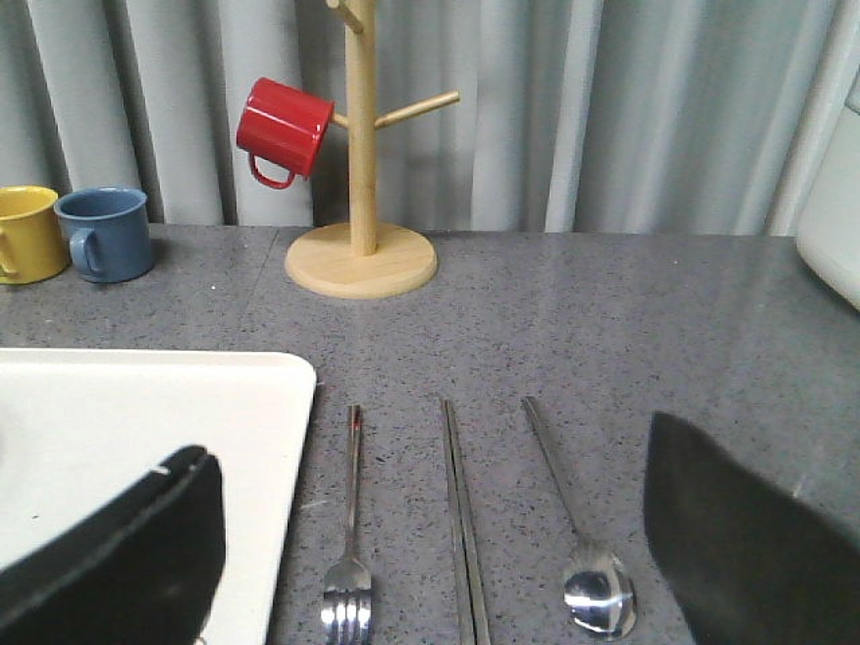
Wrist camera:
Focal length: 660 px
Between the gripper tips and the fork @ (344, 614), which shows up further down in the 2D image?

the fork @ (344, 614)

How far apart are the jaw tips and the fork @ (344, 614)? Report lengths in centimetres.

24.8 centimetres

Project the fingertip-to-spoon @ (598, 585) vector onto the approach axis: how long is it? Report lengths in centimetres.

17.9 centimetres

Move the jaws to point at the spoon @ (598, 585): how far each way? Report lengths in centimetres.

right: 8.6 centimetres; down: 18.8 centimetres

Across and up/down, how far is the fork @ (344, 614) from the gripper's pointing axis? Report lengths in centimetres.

left: 4.4 centimetres; down: 18.7 centimetres

